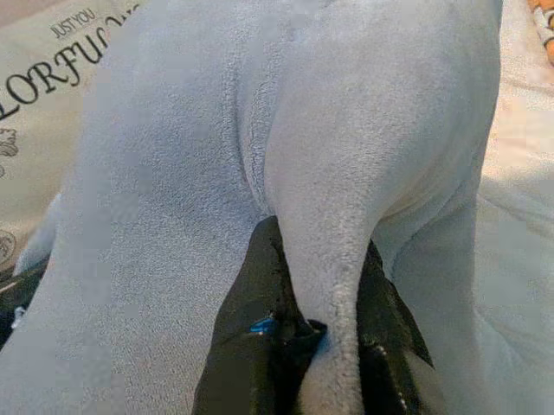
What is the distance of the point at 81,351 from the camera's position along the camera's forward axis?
0.310 ft

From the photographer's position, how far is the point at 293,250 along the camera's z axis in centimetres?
6.4

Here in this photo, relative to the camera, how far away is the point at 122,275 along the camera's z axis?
0.10 meters

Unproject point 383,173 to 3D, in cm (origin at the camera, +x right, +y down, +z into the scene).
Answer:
(2.0, -0.6, 6.5)

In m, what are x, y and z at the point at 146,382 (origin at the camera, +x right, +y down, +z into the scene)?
(-0.032, 0.044, 0.086)

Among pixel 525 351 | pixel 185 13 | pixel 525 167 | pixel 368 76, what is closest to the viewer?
pixel 368 76

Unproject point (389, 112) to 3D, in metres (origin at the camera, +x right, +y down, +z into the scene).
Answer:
(0.023, -0.018, 0.071)

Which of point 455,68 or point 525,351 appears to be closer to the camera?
point 455,68

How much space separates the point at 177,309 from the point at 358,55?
0.08 metres

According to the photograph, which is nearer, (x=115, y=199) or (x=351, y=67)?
(x=351, y=67)

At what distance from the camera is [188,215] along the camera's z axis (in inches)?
4.11

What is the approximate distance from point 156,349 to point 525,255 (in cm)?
30.6

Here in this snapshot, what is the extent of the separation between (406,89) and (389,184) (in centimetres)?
2.3

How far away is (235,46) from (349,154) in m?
0.07

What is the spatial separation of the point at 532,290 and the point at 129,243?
0.29 meters

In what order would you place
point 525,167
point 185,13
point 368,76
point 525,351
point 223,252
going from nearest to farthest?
point 368,76
point 223,252
point 185,13
point 525,351
point 525,167

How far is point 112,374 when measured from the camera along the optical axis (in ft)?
0.29

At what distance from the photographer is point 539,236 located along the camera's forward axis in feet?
0.96

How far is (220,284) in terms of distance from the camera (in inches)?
3.75

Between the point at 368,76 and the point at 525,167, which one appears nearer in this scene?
the point at 368,76

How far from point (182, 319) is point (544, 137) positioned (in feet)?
1.41

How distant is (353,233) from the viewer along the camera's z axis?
0.198 feet

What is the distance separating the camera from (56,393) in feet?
0.30
